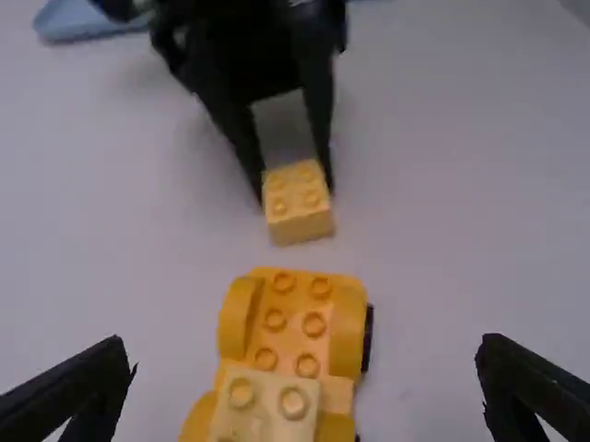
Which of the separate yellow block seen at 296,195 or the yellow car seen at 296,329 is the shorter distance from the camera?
The yellow car

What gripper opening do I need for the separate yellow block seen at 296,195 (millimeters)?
33 mm

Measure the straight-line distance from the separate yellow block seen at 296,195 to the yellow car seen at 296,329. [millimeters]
69 mm

